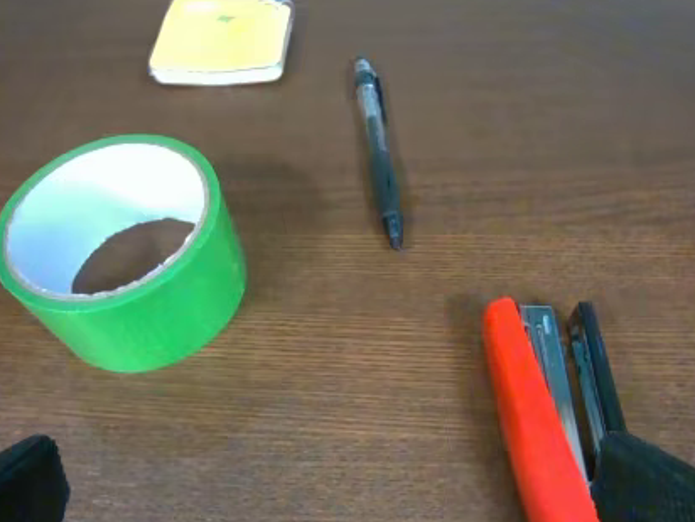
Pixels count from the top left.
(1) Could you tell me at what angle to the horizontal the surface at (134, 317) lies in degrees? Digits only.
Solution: 89
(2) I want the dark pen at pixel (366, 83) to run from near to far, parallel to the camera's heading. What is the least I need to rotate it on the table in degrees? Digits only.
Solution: 1
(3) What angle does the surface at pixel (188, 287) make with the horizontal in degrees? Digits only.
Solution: 88
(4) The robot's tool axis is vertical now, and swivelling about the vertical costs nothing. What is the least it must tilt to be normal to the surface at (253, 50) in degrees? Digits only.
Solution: 1
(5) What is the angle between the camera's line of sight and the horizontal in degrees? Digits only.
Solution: 54
